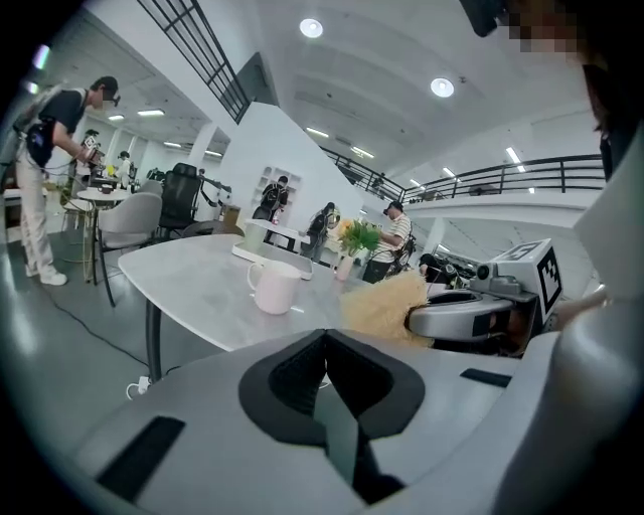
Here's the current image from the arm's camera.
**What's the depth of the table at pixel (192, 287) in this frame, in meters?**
0.249 meters

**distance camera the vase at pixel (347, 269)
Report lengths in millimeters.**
712 millimeters

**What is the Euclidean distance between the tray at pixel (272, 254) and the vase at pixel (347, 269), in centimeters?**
34.9 centimeters

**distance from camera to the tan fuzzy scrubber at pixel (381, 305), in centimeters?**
12.5 centimeters

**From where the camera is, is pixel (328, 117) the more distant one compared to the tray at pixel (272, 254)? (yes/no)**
Yes

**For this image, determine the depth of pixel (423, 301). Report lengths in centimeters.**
12.2 centimeters

